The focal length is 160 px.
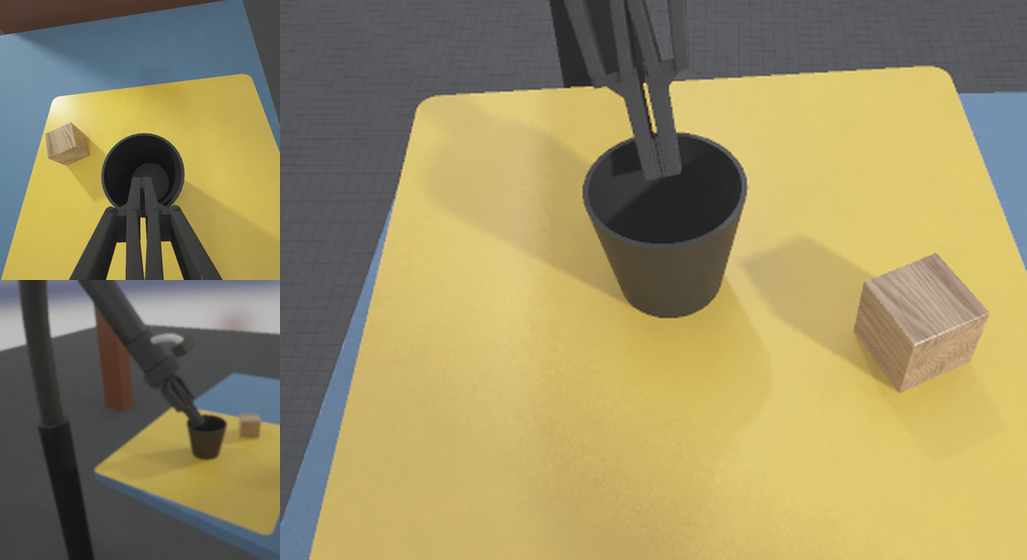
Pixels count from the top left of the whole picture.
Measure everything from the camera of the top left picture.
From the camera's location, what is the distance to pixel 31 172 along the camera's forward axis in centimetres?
27.7

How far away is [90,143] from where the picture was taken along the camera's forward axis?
279mm

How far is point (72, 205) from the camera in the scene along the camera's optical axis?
0.240 m

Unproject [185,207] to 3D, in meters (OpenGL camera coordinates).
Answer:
(0.062, -0.092, -0.211)

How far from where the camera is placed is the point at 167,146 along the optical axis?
17.5 centimetres

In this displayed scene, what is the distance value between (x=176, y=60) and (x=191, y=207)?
0.279 metres

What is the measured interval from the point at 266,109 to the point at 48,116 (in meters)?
0.399

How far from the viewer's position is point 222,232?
193 mm

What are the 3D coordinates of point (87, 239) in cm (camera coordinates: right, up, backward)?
(-7.4, -13.9, -21.7)

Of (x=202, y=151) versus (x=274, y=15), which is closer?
(x=202, y=151)

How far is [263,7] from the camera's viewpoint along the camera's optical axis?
1.291 meters

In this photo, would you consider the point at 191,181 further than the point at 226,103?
No

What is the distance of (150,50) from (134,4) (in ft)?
0.763

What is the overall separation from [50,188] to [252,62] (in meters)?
0.422

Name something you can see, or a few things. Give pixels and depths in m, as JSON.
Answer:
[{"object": "cup", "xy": [143, 163], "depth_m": 0.240}, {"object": "block", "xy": [66, 144], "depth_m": 0.232}]

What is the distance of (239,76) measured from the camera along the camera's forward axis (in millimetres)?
280

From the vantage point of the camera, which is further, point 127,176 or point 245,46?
point 245,46

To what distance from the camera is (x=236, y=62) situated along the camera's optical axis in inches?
11.55
